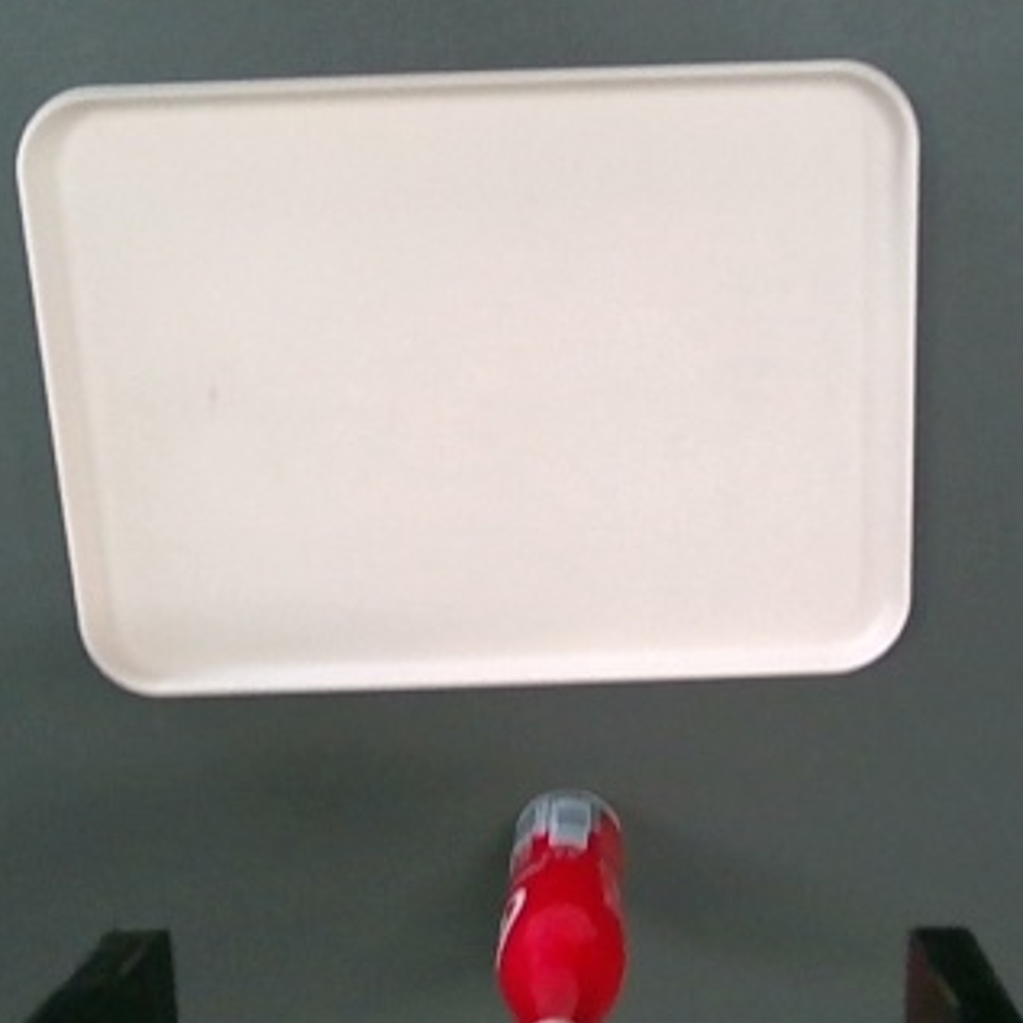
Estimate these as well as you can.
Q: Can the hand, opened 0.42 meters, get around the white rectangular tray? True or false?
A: true
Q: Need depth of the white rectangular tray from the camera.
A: approximately 0.550 meters
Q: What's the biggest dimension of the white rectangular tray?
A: approximately 0.382 meters
